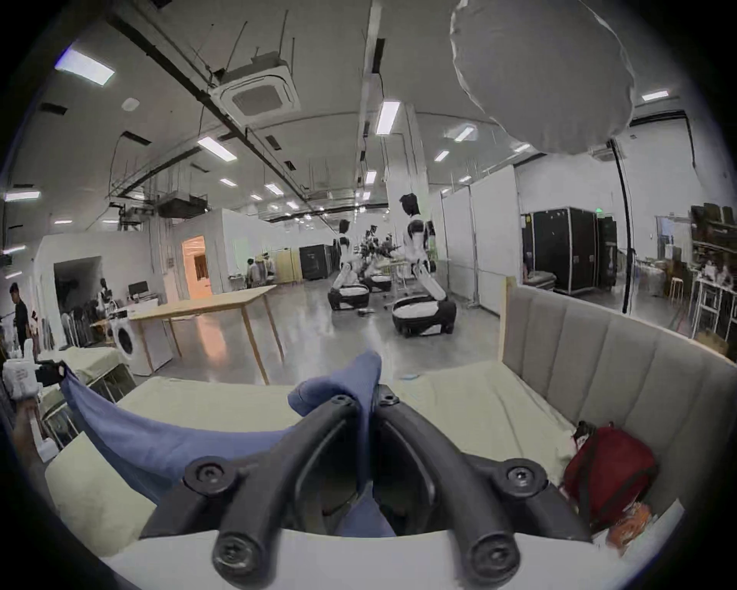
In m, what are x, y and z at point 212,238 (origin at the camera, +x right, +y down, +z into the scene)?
(-5.048, -1.844, 5.741)

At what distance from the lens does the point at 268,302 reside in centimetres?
217.4

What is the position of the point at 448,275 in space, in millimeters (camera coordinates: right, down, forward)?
(1495, -369, 3900)

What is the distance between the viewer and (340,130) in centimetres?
566.8

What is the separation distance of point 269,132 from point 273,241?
12.975 ft

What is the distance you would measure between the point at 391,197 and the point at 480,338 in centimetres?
458.2

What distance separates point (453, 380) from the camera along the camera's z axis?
0.786m

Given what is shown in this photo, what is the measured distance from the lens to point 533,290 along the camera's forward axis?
2.076ft

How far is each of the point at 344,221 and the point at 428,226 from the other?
1941 mm

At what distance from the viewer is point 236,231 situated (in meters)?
6.407

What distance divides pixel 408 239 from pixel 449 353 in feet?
4.041

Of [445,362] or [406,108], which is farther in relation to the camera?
[406,108]

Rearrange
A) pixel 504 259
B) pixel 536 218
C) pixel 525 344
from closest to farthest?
pixel 525 344 → pixel 504 259 → pixel 536 218

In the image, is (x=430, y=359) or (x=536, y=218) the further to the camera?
(x=536, y=218)

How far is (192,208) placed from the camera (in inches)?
197.71

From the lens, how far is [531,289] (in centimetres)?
64.5

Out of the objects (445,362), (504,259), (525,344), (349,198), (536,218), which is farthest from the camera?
(349,198)

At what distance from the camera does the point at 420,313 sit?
2.238m

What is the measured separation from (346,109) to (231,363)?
6531 millimetres

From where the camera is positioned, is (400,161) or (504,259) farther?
(400,161)

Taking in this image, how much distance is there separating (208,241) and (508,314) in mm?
7864

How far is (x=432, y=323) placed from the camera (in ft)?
7.283

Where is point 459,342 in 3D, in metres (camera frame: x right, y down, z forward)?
(0.925, 0.475, 2.062)
